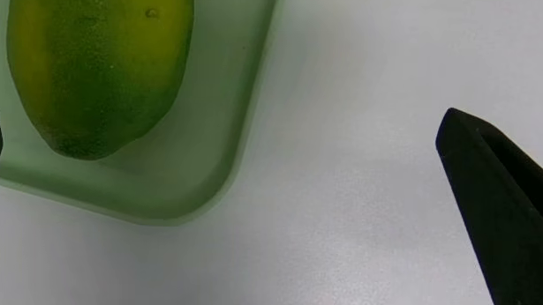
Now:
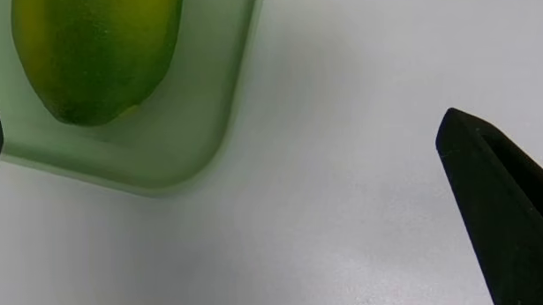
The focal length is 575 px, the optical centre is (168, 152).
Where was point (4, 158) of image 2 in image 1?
[0, 177]
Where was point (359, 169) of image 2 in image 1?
[373, 204]
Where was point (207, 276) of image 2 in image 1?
out of view
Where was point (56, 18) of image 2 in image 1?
[57, 50]
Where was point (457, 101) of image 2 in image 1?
hidden
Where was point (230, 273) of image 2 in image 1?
out of view
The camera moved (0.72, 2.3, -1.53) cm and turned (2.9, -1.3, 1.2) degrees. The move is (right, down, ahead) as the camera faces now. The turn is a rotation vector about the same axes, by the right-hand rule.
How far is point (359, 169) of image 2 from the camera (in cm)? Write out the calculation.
In image 1: (373, 204)
Lens distortion: small
Corrected for the turn = (373, 204) rotated by (-2.9, 1.3, -1.2) degrees = (390, 230)
Disparity in y = 230 - 169 = 61 px
Pixels from centre = 230 - 152 = 78 px
Depth = (focal length * move down - pixels from centre * move ahead) / disparity = (575 * 2.3 - 78 * (-1.53)) / 61 = (1322.5 - (-119.34)) / 61 = 1441.84 / 61 = 23.6 cm
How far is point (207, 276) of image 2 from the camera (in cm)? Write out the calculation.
In image 1: out of view, so can't triangulate
Estimated depth: about 25.0 cm
